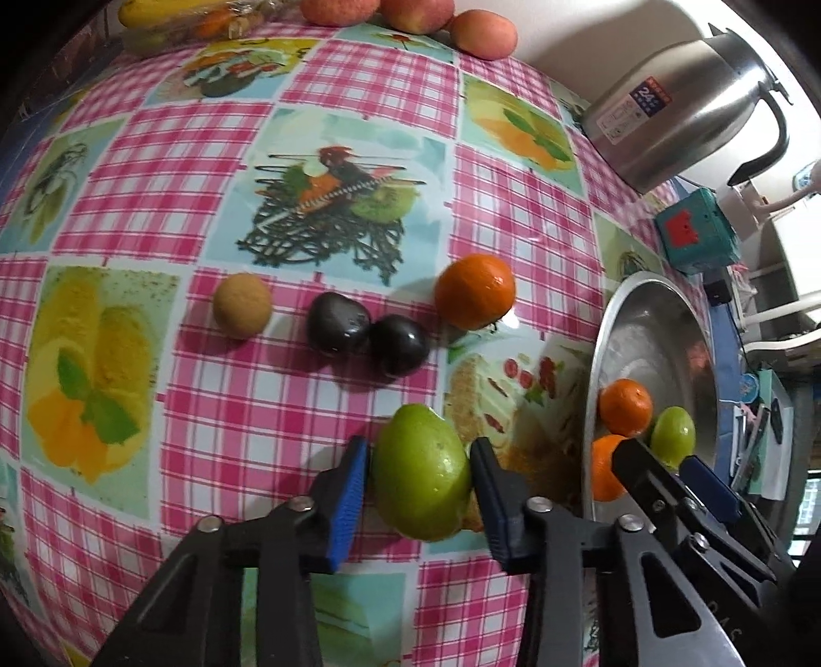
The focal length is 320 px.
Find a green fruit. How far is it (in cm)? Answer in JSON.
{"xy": [420, 469], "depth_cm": 9.9}
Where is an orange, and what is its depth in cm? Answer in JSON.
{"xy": [474, 290], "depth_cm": 12.3}
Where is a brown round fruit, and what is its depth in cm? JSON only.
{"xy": [240, 302], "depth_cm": 10.3}
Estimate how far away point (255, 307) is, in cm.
10.7
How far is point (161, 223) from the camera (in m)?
0.111
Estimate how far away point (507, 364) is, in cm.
16.1
